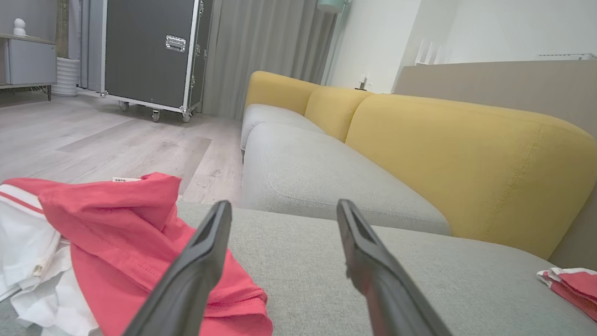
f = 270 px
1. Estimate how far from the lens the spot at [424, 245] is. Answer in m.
about 0.476 meters
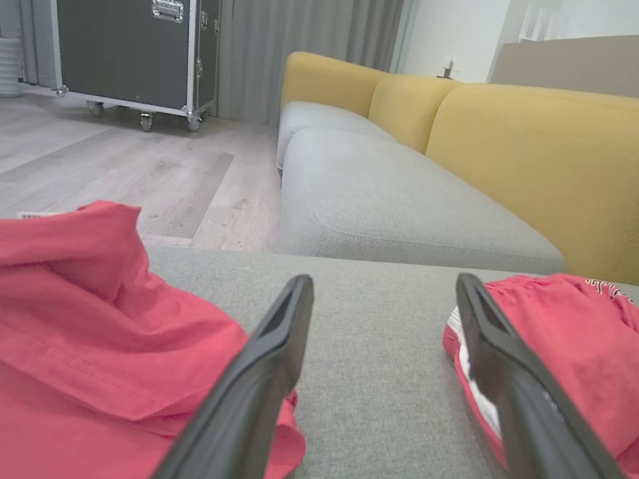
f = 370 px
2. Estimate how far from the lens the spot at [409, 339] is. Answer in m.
about 0.283 meters
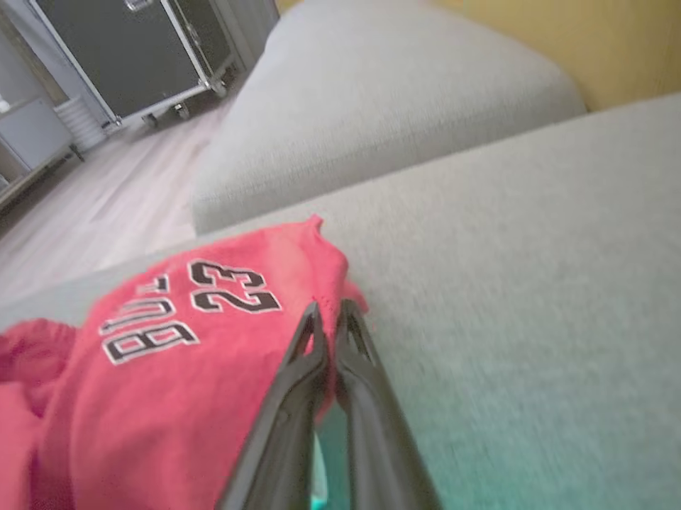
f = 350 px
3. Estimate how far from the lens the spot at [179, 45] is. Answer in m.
about 2.094 meters
